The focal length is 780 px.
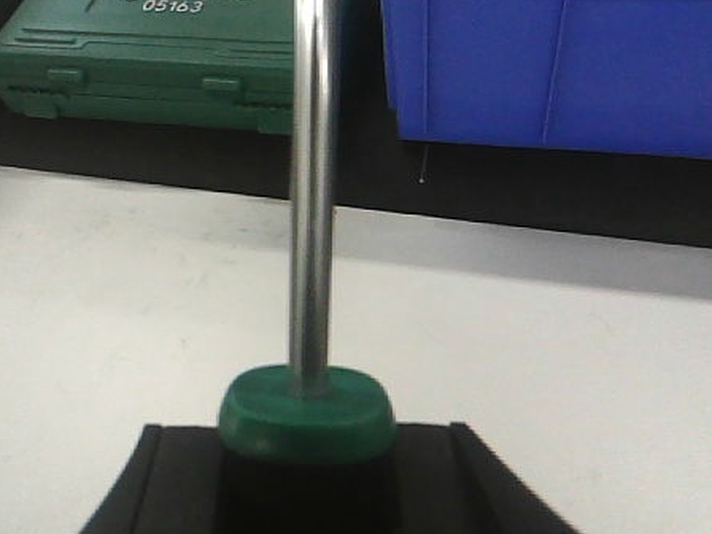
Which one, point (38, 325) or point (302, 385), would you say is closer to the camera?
point (302, 385)

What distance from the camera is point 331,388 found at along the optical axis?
11.5cm

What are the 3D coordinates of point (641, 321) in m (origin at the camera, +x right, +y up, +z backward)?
(0.220, -0.043, -0.631)

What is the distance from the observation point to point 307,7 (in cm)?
11.4

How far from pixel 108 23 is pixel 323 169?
2.385 ft

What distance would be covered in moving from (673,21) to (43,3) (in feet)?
1.929

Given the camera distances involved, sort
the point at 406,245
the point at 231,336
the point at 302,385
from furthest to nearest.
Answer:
the point at 406,245
the point at 231,336
the point at 302,385

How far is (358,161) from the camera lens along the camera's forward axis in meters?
0.734

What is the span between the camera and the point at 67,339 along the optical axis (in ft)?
2.131

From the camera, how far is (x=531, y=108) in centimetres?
67.4

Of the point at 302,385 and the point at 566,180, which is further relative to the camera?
the point at 566,180

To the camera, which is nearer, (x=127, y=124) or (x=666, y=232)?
(x=666, y=232)

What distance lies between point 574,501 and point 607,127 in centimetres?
31.1

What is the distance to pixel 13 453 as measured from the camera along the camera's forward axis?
1.900ft

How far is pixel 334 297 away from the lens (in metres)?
0.663

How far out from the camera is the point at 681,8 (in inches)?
22.82

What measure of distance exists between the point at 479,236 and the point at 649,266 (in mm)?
138

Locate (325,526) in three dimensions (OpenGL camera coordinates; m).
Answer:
(-0.004, -0.034, -0.102)

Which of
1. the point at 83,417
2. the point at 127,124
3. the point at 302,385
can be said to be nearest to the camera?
the point at 302,385

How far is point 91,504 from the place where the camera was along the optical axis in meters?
0.548

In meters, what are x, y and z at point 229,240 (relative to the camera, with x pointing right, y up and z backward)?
(-0.115, 0.024, -0.716)

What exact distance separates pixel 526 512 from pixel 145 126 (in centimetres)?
74.1

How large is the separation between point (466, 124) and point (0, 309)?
438 millimetres
